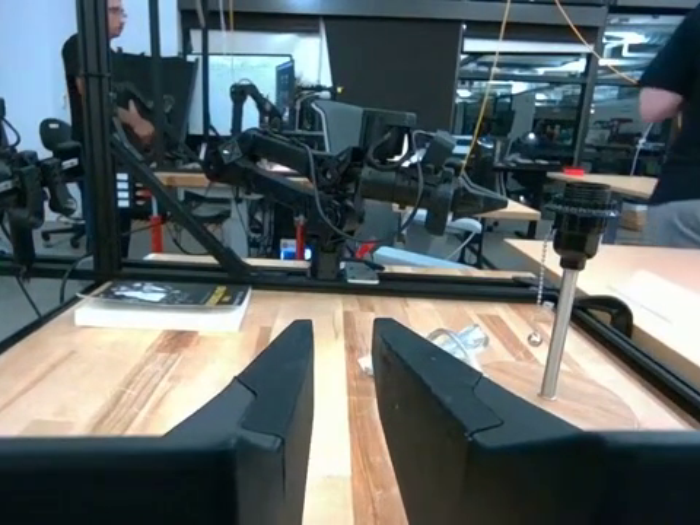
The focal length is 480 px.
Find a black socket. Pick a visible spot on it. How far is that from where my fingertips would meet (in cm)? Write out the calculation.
Where the fingertips would meet: at (358, 338), depth: about 10.9 cm
Black socket: at (582, 209), depth: about 36.1 cm
Ahead = object depth - fingertip depth = 36.1 - 10.9 = 25.2 cm
Right of the fingertips: about 19.7 cm
Down from the fingertips: about -5.5 cm
Total distance = sqrt(ahead^2 + right^2 + down^2) = sqrt(25.2^2 + 19.7^2 + (-5.5)^2) = 32.5 cm
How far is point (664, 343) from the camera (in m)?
0.601
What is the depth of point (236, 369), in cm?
50.7
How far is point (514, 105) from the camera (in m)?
4.090
